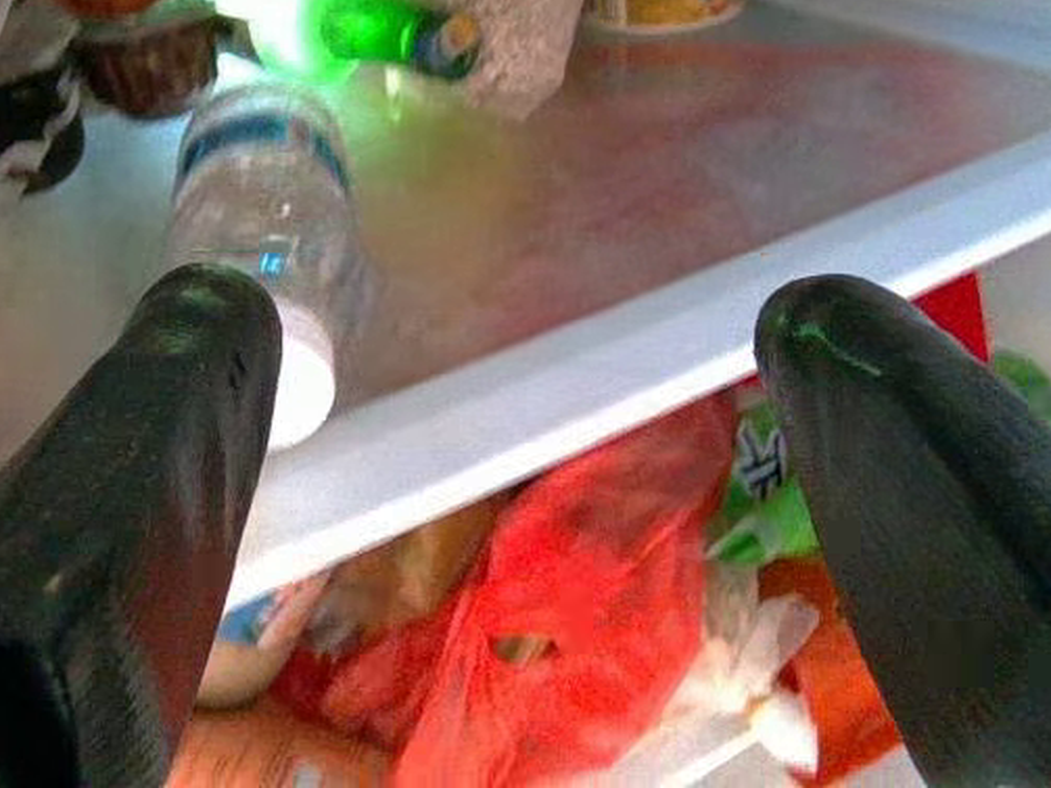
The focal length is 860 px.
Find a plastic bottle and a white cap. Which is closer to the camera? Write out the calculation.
Plastic bottle: pixel (262, 203), depth ≈ 20.1 cm
White cap: pixel (304, 400), depth ≈ 15.9 cm
Compare the depths: 15.9 < 20.1
Closer: white cap
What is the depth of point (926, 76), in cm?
32.4
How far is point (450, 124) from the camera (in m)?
0.344
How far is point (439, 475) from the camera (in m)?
0.170
